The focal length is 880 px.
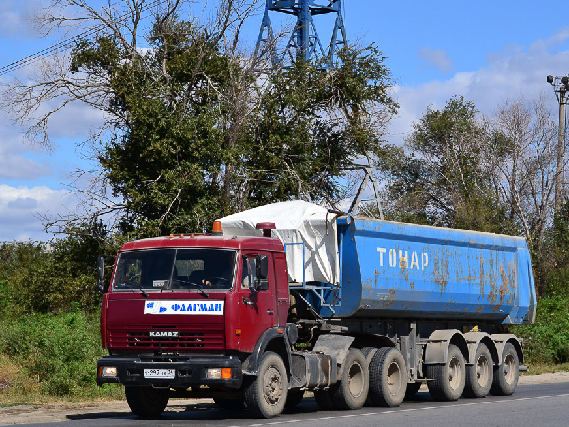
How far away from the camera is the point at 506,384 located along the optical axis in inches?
765

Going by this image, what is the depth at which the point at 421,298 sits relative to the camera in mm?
16868

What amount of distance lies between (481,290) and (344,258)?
4855mm

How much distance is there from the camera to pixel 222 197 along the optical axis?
87.3 feet

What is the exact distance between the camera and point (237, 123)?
27.1 m

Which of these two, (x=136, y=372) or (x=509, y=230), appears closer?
(x=136, y=372)

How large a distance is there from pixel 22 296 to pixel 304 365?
1636cm

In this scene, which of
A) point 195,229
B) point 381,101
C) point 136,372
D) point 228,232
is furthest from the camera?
point 381,101

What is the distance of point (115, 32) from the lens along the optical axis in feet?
90.8

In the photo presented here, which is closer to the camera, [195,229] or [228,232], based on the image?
[228,232]

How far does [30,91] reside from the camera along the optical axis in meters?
26.8

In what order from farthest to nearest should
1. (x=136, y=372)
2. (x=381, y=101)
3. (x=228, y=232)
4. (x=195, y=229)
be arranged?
(x=381, y=101) → (x=195, y=229) → (x=228, y=232) → (x=136, y=372)

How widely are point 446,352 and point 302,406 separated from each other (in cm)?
316

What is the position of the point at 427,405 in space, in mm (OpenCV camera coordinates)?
(2766, 3699, 16851)

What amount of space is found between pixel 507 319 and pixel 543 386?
3546mm

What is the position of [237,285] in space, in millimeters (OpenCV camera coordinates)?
(-704, 1073, 13032)

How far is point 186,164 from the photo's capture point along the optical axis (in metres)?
25.7

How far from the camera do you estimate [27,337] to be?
19.9 meters

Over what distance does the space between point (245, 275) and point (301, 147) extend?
15.3 m

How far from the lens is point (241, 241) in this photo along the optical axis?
1354 centimetres

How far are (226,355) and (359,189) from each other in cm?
1275

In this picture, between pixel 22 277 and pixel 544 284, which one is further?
pixel 544 284

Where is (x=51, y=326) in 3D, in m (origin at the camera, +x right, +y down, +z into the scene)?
(-5.09, 2.46, 19.15)
